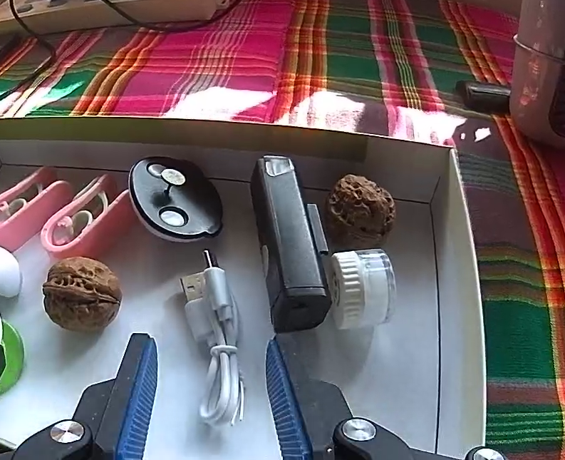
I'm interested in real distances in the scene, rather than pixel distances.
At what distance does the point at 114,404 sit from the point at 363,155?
0.141 metres

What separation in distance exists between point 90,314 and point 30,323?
0.038 m

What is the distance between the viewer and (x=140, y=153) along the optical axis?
0.200 metres

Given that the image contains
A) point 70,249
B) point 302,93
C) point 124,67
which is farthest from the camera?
point 124,67

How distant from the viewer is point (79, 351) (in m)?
0.149

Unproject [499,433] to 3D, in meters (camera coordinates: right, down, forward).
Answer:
(0.082, 0.072, 0.134)

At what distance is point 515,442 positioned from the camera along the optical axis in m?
0.130

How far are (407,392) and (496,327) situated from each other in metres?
0.050

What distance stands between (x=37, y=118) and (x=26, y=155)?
3.0 centimetres

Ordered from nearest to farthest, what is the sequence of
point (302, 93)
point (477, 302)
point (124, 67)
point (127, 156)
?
point (477, 302), point (127, 156), point (302, 93), point (124, 67)

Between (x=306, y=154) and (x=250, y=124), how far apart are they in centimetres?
2.7

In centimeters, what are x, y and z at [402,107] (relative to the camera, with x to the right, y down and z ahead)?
(7.5, -7.3, 25.2)

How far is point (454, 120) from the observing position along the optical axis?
0.249 m

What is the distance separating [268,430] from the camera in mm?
135

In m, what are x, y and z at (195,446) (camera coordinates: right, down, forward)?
(-0.027, 0.072, 0.130)

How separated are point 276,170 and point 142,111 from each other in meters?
0.120

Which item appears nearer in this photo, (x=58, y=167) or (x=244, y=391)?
(x=244, y=391)

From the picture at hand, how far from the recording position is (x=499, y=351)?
155 mm

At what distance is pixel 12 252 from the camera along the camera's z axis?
0.176 m

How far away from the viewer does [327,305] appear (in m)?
0.146

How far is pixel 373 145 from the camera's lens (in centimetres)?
18.0

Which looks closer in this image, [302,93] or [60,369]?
[60,369]

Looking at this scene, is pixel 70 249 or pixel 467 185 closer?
pixel 70 249
